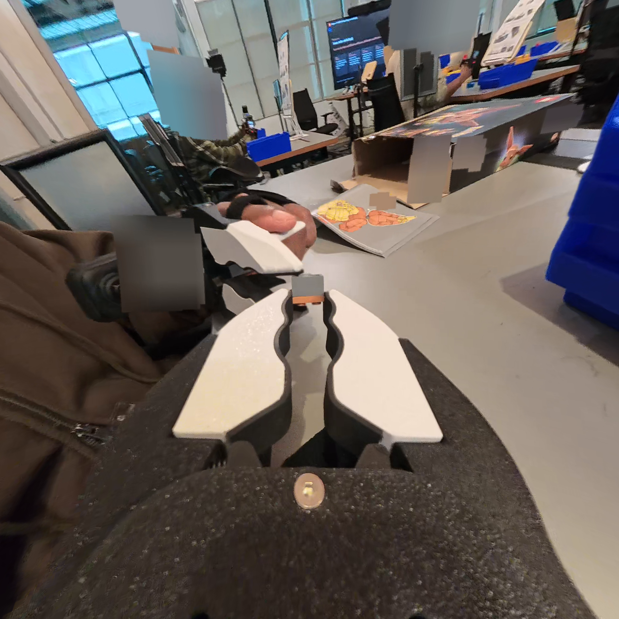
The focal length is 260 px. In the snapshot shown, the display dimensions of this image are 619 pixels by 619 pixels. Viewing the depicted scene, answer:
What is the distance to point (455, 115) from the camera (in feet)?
1.701

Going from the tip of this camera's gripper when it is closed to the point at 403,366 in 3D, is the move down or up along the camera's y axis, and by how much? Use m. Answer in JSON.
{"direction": "down", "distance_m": 0.027}

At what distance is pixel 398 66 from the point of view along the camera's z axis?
174.0 cm

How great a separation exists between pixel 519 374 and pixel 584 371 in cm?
3.7

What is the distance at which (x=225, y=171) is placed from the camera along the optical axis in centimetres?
55.3

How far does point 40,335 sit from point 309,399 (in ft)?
0.802

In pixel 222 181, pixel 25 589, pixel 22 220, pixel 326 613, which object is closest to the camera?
pixel 326 613

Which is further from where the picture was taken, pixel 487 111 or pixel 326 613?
pixel 487 111

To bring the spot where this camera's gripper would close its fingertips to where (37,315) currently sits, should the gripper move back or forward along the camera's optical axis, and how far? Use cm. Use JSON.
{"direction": "forward", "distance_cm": 8.7}

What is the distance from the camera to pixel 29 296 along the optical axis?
0.236m

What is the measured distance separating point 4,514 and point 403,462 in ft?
0.799

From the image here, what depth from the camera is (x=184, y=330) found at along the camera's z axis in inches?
12.94

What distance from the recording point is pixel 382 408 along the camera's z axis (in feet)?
0.230

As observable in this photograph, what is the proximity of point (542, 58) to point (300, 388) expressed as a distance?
5312mm

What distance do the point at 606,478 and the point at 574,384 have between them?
2.19 inches

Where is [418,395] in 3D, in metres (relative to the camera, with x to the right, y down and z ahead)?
(0.031, 0.024, 0.074)

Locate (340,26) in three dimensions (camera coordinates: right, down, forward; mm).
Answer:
(551, -5009, 4598)

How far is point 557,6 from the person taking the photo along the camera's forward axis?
120.24 inches

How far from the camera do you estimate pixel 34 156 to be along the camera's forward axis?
0.591 metres

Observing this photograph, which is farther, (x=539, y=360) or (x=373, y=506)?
(x=539, y=360)

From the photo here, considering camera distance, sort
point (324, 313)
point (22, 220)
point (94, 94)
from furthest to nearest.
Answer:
1. point (94, 94)
2. point (22, 220)
3. point (324, 313)

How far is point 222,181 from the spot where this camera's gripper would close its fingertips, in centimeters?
57.8

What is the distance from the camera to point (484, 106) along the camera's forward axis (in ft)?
1.723

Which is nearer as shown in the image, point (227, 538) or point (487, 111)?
point (227, 538)

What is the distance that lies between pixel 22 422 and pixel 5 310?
96 mm

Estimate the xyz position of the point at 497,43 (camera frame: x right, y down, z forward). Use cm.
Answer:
(154.4, -218.6, 213.6)

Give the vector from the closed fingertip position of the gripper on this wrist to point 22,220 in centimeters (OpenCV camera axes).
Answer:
(-199.9, -61.4, 166.4)
